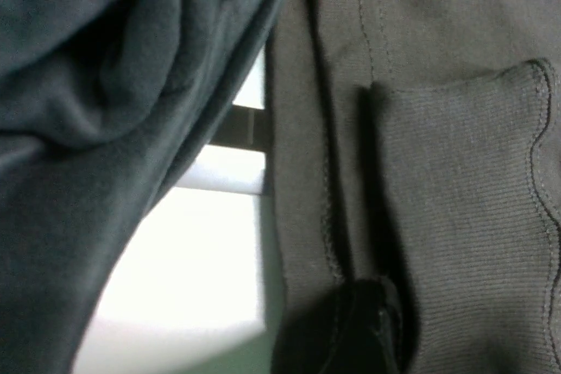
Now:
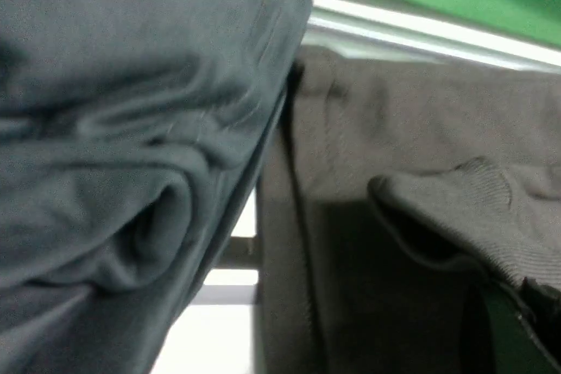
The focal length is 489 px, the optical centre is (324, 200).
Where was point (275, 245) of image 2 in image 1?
[290, 122]
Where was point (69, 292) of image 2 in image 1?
[8, 144]
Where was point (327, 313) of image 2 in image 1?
[352, 210]
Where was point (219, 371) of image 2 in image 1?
[214, 271]
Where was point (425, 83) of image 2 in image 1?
out of view
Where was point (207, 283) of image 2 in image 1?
[201, 160]
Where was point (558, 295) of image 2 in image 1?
on the gripper
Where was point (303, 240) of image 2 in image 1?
[325, 119]
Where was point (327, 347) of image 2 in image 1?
[352, 251]
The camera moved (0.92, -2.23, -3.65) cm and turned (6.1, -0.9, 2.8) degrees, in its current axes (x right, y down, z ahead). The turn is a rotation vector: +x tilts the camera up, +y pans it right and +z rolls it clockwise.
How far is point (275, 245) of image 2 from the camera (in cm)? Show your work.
Same point in image 1: (290, 122)
Lens distortion: small
Without the rotation = (290, 122) rotated by (-6.1, 0.9, -2.8) degrees = (296, 176)
Disparity in y = 176 − 245 = -69 px
Pixels from centre = 176 − 200 = -24 px
Depth = (focal length × move down − pixels from centre × move ahead) / disparity = (489 × (-2.23) − (-24) × (-3.65)) / (-69) = (-1090.47 − 87.6) / (-69) = -1178.07 / (-69) = 17.1 cm
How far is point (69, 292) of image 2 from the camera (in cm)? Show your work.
Same point in image 1: (8, 144)
Lens distortion: small
Without the rotation = (8, 144) rotated by (-6.1, 0.9, -2.8) degrees = (19, 212)
Disparity in y = 212 − 292 = -80 px
Pixels from centre = 212 − 200 = 12 px
Depth = (focal length × move down − pixels from centre × move ahead) / disparity = (489 × (-2.23) − 12 × (-3.65)) / (-80) = (-1090.47 − (-43.8)) / (-80) = -1046.67 / (-80) = 13.1 cm
